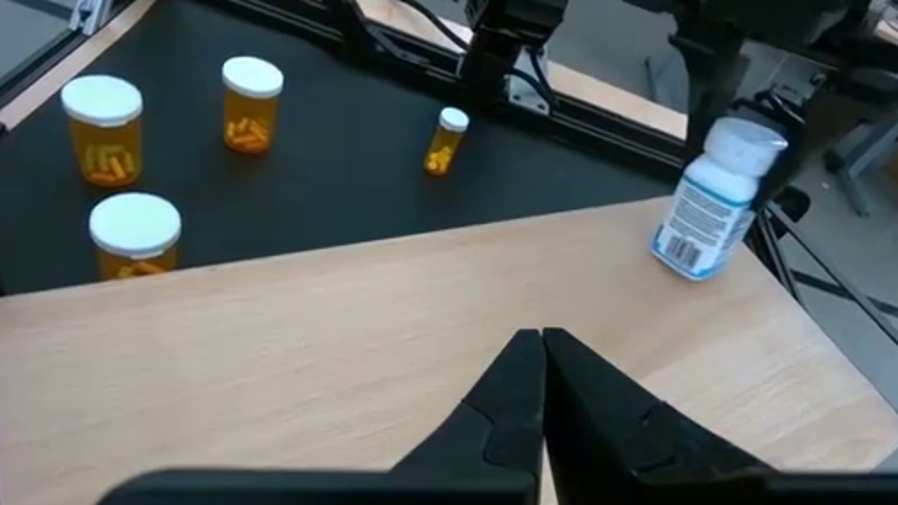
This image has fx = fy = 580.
> Measuring each object's horizontal distance from the right edge of the image, which is farther, the small orange bottle at (x=454, y=118) or the white cap at (x=134, y=219)?
The white cap.
> If a robot mixed up left and right and fetched what it thought was the left one of the white cap at (x=134, y=219) and the small orange bottle at (x=454, y=118) in this image, which would it bring, the white cap at (x=134, y=219) or the small orange bottle at (x=454, y=118)?
The small orange bottle.
> Is `depth(the small orange bottle at (x=454, y=118)) - depth(the white cap at (x=134, y=219))` negative or positive?
Positive.
> In a selfie-style mirrored version of this photo, is the white-capped bottle at (x=706, y=221) on the right side?
No.
> A list sorted from nearest to farthest from the camera puts the small orange bottle at (x=454, y=118) before the white-capped bottle at (x=706, y=221). Is that order wrong or correct?
Wrong.
